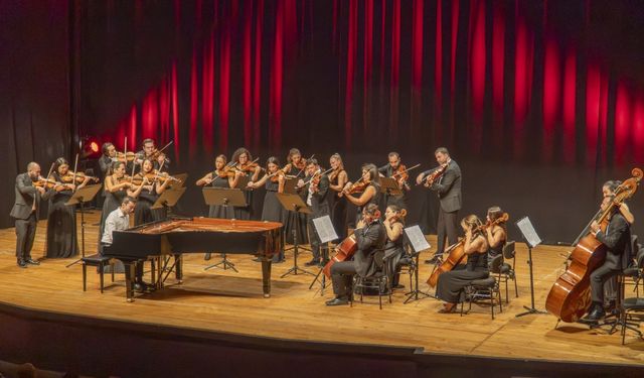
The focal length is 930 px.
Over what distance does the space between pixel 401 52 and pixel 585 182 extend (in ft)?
12.2

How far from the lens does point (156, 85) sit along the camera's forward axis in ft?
59.8

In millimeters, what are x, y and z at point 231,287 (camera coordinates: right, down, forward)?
(-1156, 1266, 11945)

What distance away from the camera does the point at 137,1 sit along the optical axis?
18.2m

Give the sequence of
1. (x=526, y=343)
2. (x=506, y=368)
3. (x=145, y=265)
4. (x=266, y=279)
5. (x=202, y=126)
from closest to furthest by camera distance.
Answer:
(x=506, y=368), (x=526, y=343), (x=266, y=279), (x=145, y=265), (x=202, y=126)

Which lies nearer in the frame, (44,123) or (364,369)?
(364,369)

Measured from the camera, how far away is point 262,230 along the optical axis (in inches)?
427

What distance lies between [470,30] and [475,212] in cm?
297

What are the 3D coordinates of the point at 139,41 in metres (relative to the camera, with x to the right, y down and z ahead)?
(-3.59, -2.89, 18.28)

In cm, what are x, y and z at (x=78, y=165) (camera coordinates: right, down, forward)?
(-490, -47, 1877)

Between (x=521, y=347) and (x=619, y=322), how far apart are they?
122cm

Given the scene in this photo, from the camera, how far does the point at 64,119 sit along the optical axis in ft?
61.8

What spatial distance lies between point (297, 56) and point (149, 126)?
3604mm

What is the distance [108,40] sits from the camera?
734 inches

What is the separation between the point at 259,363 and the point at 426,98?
33.3ft

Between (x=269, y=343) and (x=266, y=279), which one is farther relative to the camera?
(x=266, y=279)

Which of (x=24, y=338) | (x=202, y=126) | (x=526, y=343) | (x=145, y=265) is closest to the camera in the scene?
(x=24, y=338)

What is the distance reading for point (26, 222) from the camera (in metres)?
13.3

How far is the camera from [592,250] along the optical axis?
376 inches

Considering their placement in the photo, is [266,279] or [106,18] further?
[106,18]

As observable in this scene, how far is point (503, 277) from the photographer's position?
1241 centimetres

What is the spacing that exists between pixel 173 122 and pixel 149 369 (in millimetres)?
12064

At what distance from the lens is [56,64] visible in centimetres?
1834
